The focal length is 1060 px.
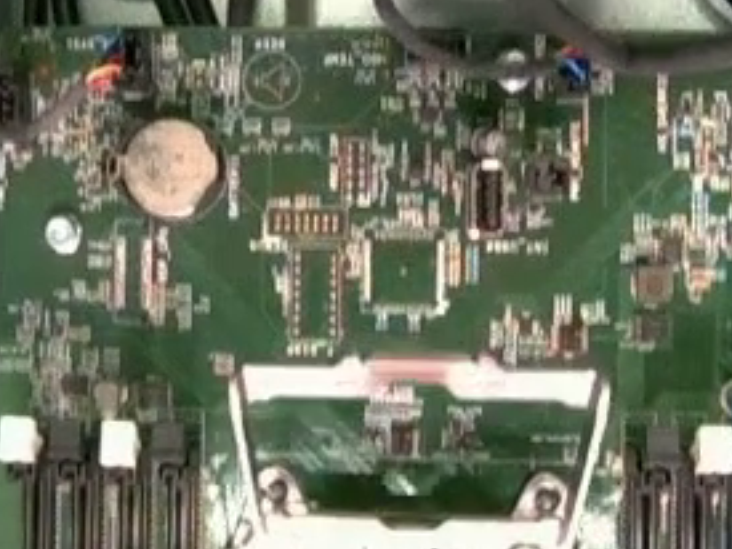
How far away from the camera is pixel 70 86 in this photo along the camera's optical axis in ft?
0.664

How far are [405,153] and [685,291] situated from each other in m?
0.064

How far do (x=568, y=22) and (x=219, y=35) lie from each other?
3.07 inches

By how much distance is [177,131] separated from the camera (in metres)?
0.215

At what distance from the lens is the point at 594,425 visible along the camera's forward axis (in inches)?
8.77

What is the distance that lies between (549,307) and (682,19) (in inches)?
2.78

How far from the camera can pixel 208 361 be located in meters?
0.224

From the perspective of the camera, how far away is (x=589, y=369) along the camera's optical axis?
22.2cm

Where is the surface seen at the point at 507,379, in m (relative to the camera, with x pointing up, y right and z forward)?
(-0.021, 0.029, 0.222)

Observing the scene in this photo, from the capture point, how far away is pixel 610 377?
8.74 inches

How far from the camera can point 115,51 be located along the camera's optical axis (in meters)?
0.201

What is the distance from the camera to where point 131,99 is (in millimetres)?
220

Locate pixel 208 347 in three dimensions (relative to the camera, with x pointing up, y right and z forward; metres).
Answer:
(-0.015, -0.033, 0.224)

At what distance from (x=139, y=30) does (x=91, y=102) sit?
18 mm
